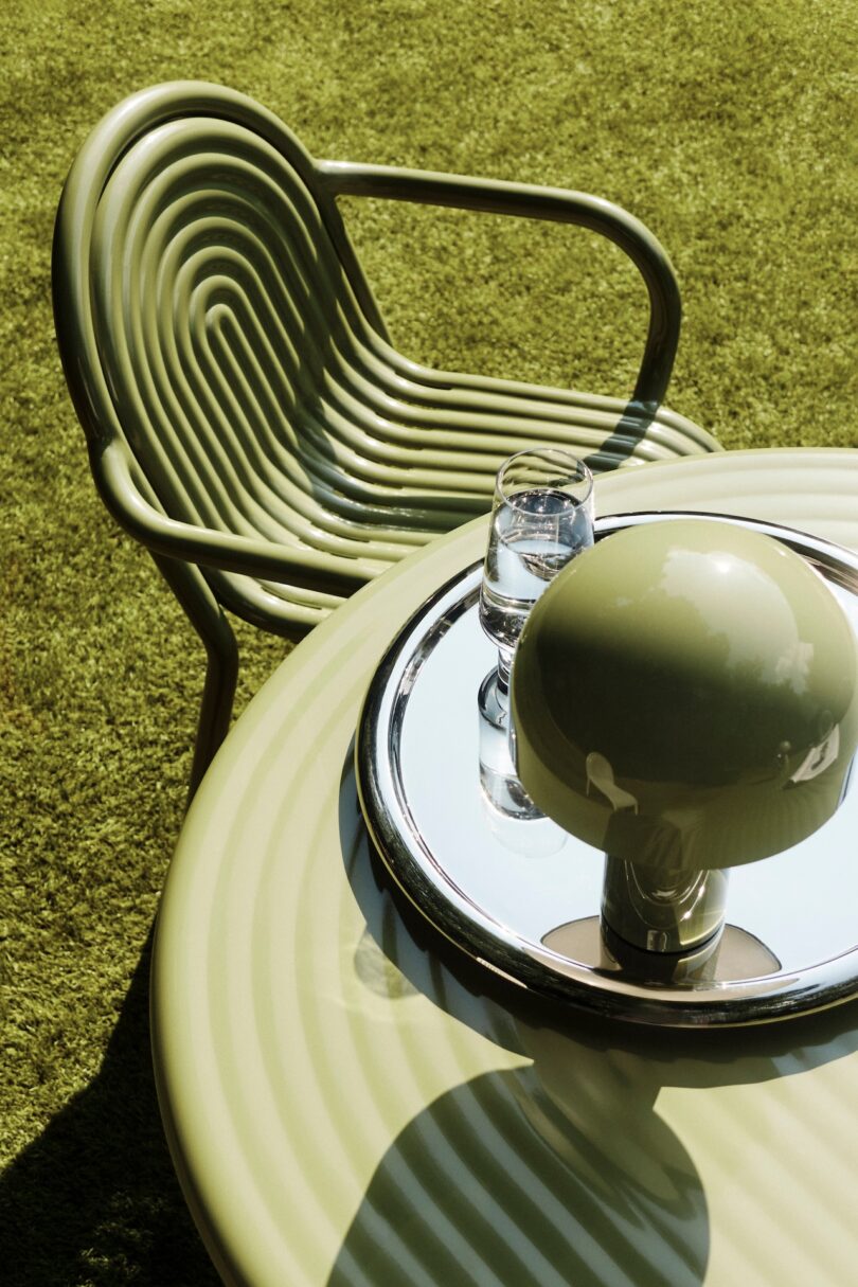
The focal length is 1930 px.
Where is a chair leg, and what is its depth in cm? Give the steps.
Pixel: (215, 660)
Opposite edges: (190, 802), (192, 565)
Size in the image = √((192 − 190)² + (802 − 565)²) = 237 px
Actual size ≈ 21.8 cm
Depth = focal length × actual size / size in the image = 1930 × 21.8 / 237 = 177.5 cm
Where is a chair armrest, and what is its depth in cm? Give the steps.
Pixel: (541, 210)
Opposite edges: (318, 161), (681, 310)
Size in the image = √((681 − 318)² + (310 − 161)²) = 392 px
Actual size ≈ 39.1 cm
Depth = focal length × actual size / size in the image = 1930 × 39.1 / 392 = 192.5 cm
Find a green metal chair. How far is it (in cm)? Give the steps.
Pixel: (289, 370)
Opposite edges: (58, 231), (717, 447)
Size in the image = √((717 − 58)² + (447 − 231)²) = 693 px
Actual size ≈ 66.0 cm
Depth = focal length × actual size / size in the image = 1930 × 66.0 / 693 = 183.8 cm
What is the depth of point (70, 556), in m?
2.400
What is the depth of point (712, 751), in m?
1.093
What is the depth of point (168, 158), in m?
1.740
